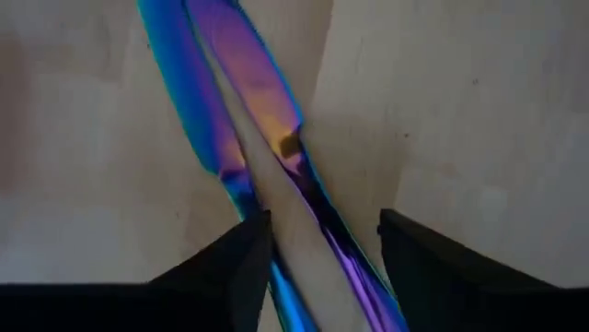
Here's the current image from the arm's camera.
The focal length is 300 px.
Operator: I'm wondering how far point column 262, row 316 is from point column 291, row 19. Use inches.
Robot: About 5.2 inches.
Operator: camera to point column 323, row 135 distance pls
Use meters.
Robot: About 0.128 meters.
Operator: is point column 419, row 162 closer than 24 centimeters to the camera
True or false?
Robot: True.
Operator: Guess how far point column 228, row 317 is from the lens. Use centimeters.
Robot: About 6.1 centimeters.
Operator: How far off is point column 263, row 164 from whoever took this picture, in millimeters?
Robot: About 131 millimeters.
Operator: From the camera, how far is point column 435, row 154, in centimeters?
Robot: About 12.6 centimeters.
